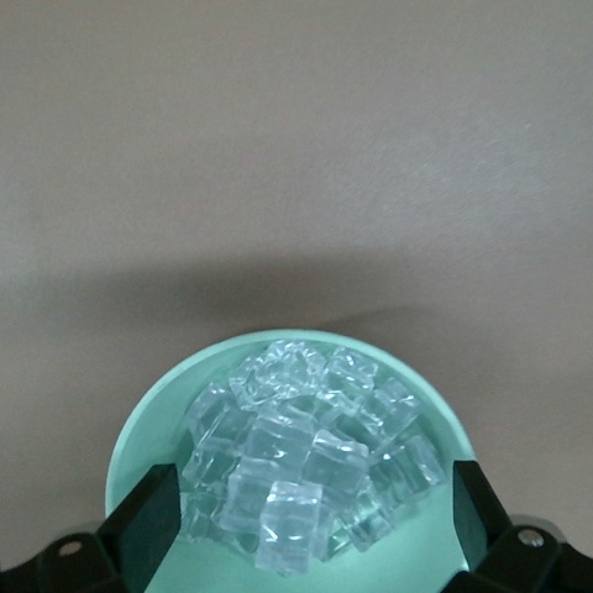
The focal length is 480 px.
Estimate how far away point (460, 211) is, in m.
0.208
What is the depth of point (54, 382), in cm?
21.9
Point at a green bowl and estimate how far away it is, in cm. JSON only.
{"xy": [420, 556], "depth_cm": 19.2}
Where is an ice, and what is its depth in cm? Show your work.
Location: (290, 513)
Opposite edges: (261, 524), (315, 531)
Size in pixels = √((315 - 261)² + (531 - 524)²) = 54 px
True size ≈ 2.3 cm
Depth = focal length · true size / size in pixels = 480 · 2.3 / 54 = 20.4 cm
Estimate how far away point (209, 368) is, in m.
0.178
